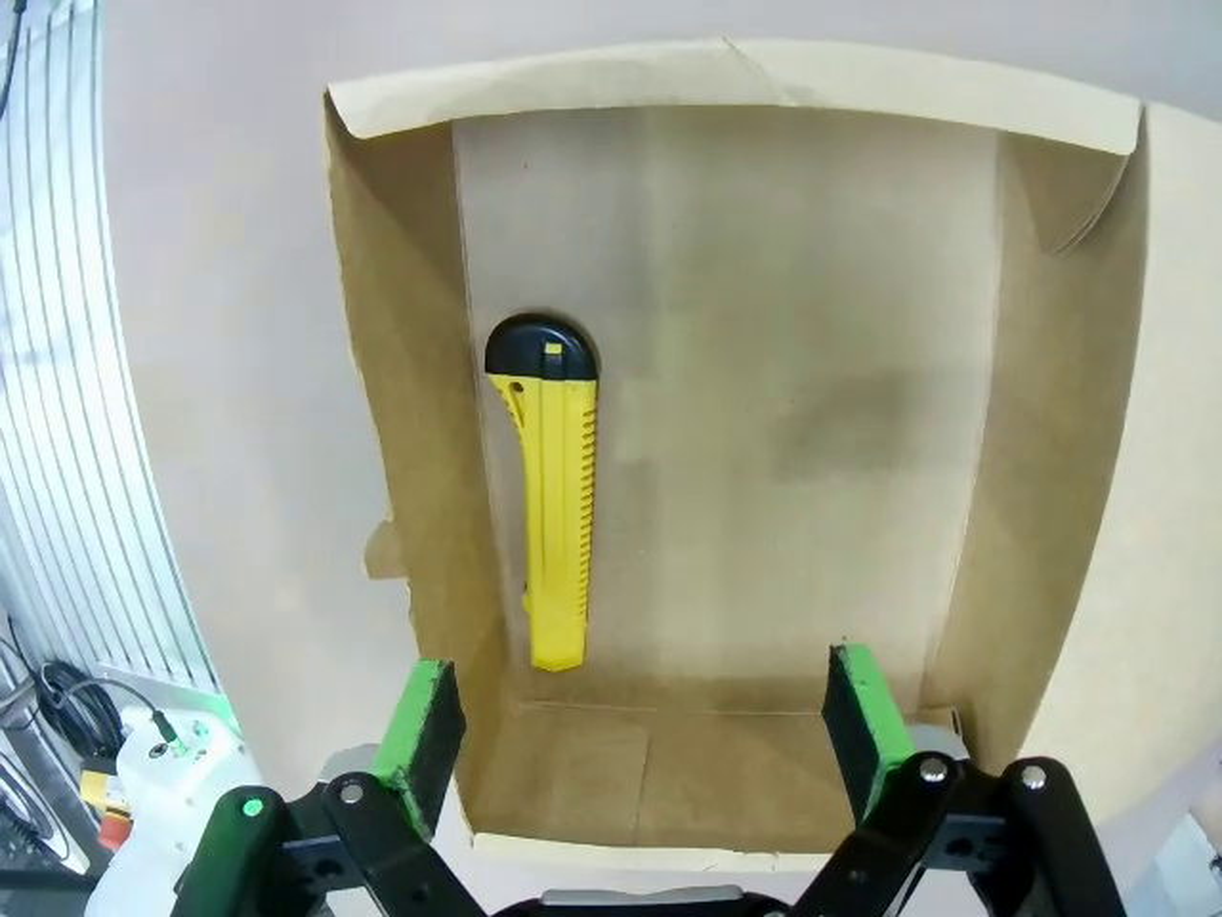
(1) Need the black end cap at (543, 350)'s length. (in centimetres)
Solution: Approx. 3.5 centimetres
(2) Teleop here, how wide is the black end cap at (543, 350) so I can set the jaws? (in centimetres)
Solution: Approx. 2.0 centimetres
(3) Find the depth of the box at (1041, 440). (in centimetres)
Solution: Approx. 17.5 centimetres
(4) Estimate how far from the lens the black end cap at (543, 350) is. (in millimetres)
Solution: Approx. 218 millimetres
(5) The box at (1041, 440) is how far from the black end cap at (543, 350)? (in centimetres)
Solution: Approx. 15.6 centimetres
